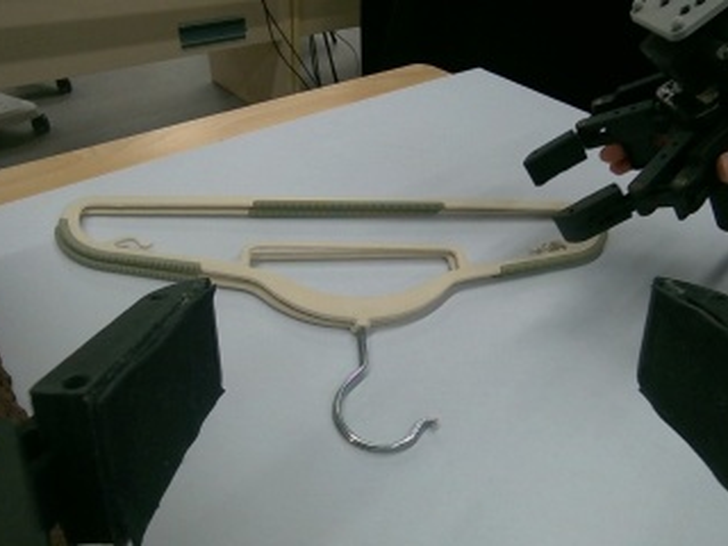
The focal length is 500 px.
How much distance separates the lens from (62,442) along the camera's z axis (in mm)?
62

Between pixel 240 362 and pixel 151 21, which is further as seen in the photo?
pixel 151 21

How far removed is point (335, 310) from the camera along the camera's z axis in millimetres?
309

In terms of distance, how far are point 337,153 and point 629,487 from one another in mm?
355

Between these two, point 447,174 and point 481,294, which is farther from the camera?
point 447,174

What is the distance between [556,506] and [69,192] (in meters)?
0.404

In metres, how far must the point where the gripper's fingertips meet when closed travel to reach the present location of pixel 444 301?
0.219

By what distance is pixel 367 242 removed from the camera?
1.193 ft

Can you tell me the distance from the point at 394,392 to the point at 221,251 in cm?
16.4

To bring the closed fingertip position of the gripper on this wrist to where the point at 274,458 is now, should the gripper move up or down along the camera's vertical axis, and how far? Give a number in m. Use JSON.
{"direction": "down", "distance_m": 0.082}

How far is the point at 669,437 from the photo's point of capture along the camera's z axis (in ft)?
0.849

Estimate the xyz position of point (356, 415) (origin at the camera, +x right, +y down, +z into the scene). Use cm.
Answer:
(-0.4, 7.5, 26.0)

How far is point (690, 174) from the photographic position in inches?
10.11

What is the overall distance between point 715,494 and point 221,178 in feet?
1.299

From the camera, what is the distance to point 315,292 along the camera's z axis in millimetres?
318

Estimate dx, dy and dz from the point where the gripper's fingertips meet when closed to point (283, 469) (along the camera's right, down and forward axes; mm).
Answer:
(-51, 86, 123)

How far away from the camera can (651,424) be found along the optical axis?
0.869 ft

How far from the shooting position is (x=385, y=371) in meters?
0.283

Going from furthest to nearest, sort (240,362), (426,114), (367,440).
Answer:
(426,114) → (240,362) → (367,440)

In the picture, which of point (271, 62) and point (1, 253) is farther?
point (271, 62)

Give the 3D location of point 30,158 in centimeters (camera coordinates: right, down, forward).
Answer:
(-104.3, -36.0, 156.4)

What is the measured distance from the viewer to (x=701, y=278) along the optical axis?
0.360 metres

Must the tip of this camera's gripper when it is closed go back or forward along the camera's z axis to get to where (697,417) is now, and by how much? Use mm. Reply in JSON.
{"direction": "back", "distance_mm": 34}

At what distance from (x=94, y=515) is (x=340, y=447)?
0.628 feet

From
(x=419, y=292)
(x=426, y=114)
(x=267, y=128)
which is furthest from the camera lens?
(x=426, y=114)

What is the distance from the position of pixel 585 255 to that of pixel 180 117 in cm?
177.6

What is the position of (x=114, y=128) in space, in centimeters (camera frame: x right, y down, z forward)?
(-86.8, -50.4, 173.7)
